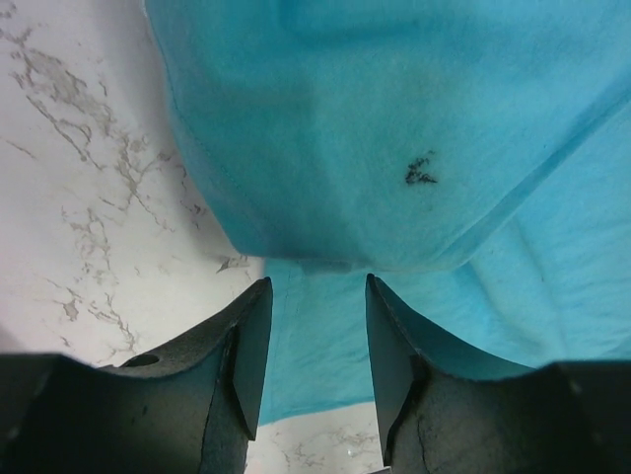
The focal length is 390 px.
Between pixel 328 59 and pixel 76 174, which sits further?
pixel 76 174

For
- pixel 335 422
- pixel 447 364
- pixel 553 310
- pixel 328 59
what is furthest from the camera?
pixel 335 422

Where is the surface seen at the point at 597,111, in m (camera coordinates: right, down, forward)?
(0.095, -0.044, 0.131)

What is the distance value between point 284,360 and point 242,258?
0.076 meters

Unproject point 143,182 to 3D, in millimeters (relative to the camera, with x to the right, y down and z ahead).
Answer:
(-61, -19, 133)

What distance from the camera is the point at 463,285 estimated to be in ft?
0.661

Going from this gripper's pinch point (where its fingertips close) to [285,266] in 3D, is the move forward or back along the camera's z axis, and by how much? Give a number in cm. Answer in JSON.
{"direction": "forward", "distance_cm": 1.9}

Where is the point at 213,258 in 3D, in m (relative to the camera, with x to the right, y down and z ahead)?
(-0.044, 0.008, 0.159)

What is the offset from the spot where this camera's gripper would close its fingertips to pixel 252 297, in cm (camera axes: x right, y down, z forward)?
(-1.9, -0.1, -3.3)

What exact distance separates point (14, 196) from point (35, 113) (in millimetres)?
32

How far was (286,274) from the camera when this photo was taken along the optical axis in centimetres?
17.1

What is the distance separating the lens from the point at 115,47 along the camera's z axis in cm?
10.7

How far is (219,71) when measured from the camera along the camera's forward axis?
0.299ft

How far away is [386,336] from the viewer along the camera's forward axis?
0.319 feet

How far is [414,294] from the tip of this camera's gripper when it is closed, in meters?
0.070

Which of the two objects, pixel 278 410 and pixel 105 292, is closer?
pixel 105 292

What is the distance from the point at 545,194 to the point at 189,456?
173mm

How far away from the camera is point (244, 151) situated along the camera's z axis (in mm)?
107

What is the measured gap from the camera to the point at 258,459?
0.284m

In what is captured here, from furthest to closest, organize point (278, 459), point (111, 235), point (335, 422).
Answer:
point (278, 459) → point (335, 422) → point (111, 235)

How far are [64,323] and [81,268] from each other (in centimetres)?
3.5

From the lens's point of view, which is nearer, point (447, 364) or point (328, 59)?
point (447, 364)

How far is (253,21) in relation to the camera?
91 millimetres

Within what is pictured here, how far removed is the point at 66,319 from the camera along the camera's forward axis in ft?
0.539

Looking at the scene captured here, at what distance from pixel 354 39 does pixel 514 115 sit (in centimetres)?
5.6

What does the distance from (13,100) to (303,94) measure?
0.278 ft

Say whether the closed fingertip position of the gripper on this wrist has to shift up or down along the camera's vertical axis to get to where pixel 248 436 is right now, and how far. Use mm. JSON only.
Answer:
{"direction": "down", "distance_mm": 36}
